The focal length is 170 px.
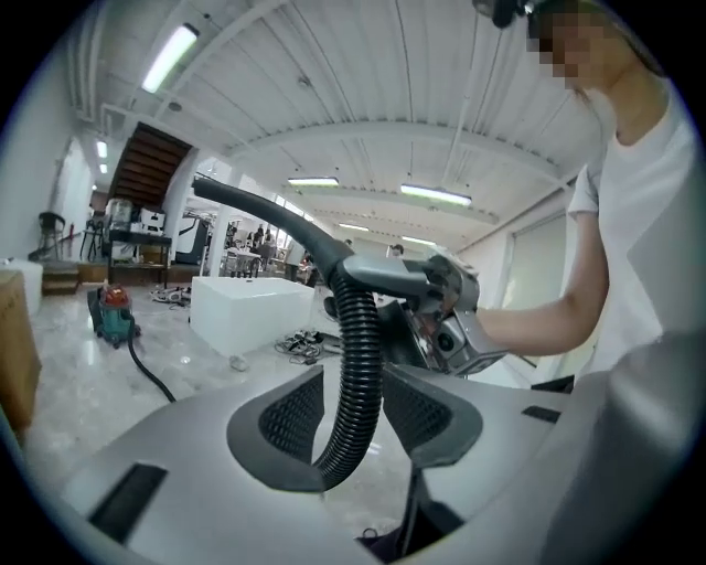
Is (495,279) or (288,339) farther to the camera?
(495,279)

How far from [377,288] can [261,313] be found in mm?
1706

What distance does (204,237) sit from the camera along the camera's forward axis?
3030 millimetres

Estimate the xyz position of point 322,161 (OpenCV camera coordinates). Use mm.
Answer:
(-580, -2440, 2838)

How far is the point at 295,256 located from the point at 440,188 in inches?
126.84

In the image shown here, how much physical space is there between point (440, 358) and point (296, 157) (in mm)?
3913

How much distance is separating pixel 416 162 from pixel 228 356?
3.523m

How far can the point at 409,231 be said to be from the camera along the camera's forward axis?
17.092 ft

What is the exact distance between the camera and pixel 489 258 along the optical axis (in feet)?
10.724

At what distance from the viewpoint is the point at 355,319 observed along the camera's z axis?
144 millimetres

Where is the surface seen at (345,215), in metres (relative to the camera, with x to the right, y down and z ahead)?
(-0.216, -2.398, 5.530)

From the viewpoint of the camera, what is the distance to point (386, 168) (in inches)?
103.46

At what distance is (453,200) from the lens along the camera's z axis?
7.765 feet

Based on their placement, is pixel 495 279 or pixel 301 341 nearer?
pixel 301 341

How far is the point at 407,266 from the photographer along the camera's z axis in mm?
159

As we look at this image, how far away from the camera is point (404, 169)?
2.508 metres

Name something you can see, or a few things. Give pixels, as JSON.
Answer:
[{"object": "ribbed hose", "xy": [355, 375]}]

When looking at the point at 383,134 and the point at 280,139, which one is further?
the point at 280,139
